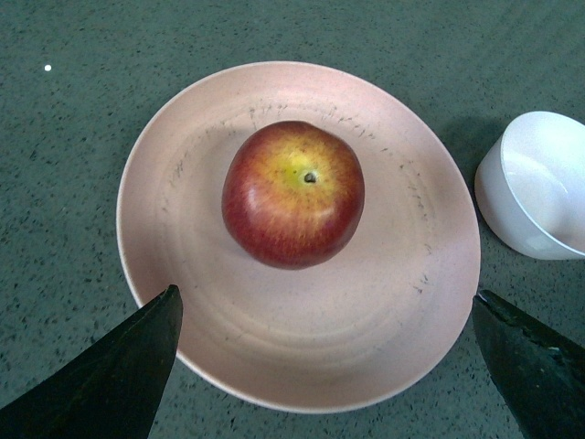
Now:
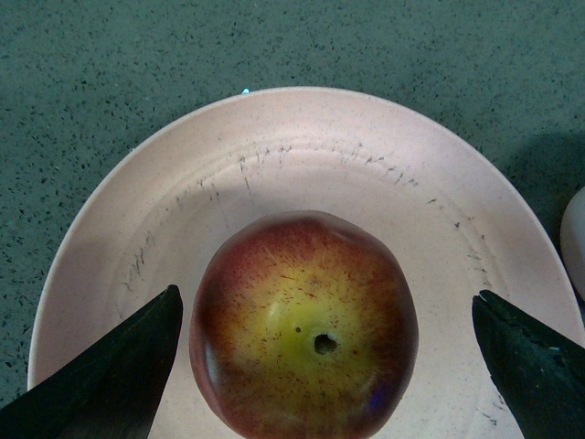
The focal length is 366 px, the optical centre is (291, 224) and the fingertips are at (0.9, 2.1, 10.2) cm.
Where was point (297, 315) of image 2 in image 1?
[295, 161]
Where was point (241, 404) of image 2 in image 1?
[262, 206]
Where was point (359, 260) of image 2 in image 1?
[330, 138]
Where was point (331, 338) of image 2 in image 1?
[313, 175]
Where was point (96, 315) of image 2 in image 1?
[151, 196]
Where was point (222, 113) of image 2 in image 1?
[241, 75]
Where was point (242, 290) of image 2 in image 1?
[264, 146]
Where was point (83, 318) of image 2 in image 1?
[144, 196]
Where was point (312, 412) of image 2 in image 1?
[301, 210]
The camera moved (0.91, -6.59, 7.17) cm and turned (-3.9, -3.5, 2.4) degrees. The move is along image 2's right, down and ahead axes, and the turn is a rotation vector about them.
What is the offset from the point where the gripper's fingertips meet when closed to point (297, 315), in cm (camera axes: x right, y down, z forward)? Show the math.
In image 1: (295, 161)
Lens distortion: small
Corrected for the turn = (295, 161) rotated by (3.9, 3.5, -2.4) degrees = (314, 134)
Shift in y = 134 - 315 = -181 px
Pixels from centre = 134 - 224 = -90 px
Depth = (focal length * move down - pixels from centre * move ahead) / shift = (366 * (-6.59) - (-90) * 7.17) / (-181) = (-2411.94 - (-645.3)) / (-181) = -1766.64 / (-181) = 9.8 cm
Right of the camera = (x - centre x) * depth / focal length = (297 - 291) * 9.8 / 366 = 0.2 cm
Down from the camera = (y - centre y) * depth / focal length = (315 - 224) * 9.8 / 366 = 2.4 cm
Offset = (right, down, depth) - fingertips = (0.2, 2.4, 9.8) - (0.9, 2.1, 10.2) = (-0.7, 0.3, -0.4) cm
Is that point where the fingertips would close? yes
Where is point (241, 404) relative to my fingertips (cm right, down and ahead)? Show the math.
In image 1: (262, 206)
Lens distortion: small
Corrected for the turn = (262, 206) rotated by (3.9, 3.5, -2.4) degrees = (283, 182)
Shift in y = 182 - 404 = -222 px
Pixels from centre = 182 - 224 = -42 px
Depth = (focal length * move down - pixels from centre * move ahead) / shift = (366 * (-6.59) - (-42) * 7.17) / (-222) = (-2411.94 - (-301.14)) / (-222) = -2110.8 / (-222) = 9.5 cm
Right of the camera = (x - centre x) * depth / focal length = (241 - 291) * 9.5 / 366 = -1.3 cm
Down from the camera = (y - centre y) * depth / focal length = (404 - 224) * 9.5 / 366 = 4.7 cm
Offset = (right, down, depth) - fingertips = (-1.3, 4.7, 9.5) - (0.9, 2.1, 10.2) = (-2.2, 2.6, -0.7) cm
Is that point where the fingertips would close? no
